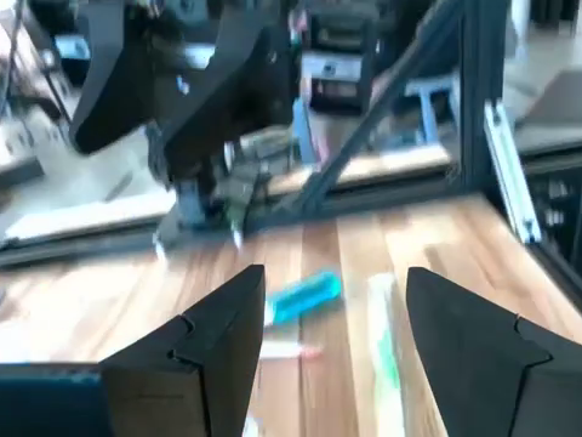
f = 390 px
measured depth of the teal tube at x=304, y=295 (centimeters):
36.5
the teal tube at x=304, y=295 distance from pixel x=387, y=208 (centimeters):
19.0
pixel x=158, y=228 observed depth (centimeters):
53.4
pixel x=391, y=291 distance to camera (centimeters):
36.5
